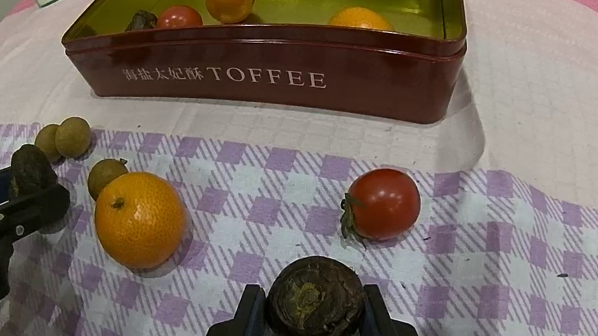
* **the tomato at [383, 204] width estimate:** 3 centimetres
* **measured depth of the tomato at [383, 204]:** 12 centimetres
